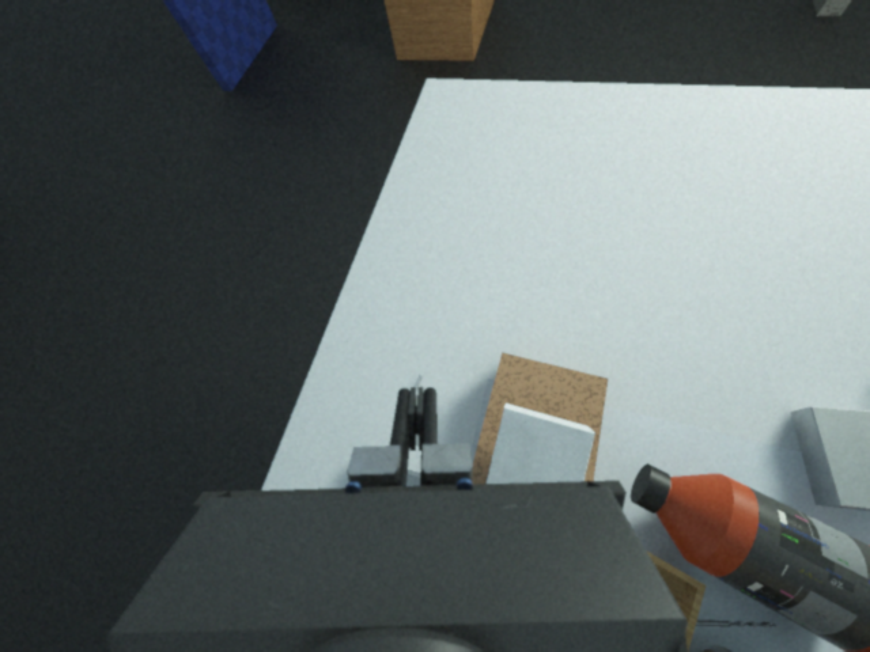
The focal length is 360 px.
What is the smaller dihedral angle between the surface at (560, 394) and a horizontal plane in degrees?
0
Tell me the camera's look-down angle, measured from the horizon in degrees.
65
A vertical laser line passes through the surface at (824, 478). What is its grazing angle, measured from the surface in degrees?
1
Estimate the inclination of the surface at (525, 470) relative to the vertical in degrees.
72
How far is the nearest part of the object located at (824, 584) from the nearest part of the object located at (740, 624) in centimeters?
1.5
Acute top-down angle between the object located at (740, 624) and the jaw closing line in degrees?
1
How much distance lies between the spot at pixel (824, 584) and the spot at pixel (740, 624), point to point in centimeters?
7.2
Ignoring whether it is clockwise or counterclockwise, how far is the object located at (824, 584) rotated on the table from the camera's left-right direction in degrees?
30
